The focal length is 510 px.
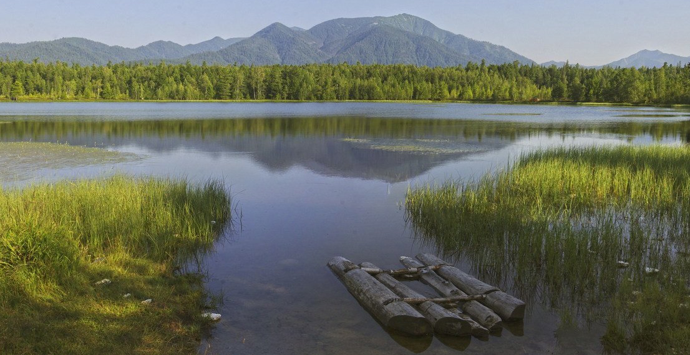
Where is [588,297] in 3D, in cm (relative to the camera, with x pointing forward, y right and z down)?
(1012, 485, 238)

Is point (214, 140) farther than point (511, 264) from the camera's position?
Yes

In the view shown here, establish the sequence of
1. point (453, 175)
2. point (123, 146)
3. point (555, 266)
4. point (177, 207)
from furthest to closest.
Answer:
point (123, 146) → point (453, 175) → point (177, 207) → point (555, 266)

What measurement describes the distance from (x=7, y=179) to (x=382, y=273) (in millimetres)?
17890

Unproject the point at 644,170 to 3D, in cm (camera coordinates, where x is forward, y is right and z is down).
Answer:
(2024, 1210, -28)

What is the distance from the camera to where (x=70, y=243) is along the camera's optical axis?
37.6 feet

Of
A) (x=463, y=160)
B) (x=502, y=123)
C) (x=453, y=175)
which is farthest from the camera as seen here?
(x=502, y=123)

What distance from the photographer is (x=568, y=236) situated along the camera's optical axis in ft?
38.9

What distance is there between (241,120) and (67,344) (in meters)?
61.1

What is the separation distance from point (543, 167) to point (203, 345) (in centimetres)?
1654

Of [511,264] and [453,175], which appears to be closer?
[511,264]

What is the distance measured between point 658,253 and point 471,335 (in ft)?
21.8

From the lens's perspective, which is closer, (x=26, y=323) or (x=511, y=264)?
(x=26, y=323)

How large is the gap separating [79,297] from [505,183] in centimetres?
1465

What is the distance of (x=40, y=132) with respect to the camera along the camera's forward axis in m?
45.3

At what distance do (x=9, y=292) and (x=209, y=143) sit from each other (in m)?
31.3

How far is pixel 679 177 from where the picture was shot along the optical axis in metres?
19.9

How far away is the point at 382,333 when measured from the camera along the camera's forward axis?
882 cm

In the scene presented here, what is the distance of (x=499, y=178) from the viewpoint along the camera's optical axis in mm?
19892

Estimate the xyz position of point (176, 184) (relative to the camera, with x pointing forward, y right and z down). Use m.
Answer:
(18.02, -5.78, 0.24)

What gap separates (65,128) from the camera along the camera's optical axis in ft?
167

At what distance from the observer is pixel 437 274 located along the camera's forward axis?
11.1m

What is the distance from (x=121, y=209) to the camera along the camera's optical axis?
48.0 feet
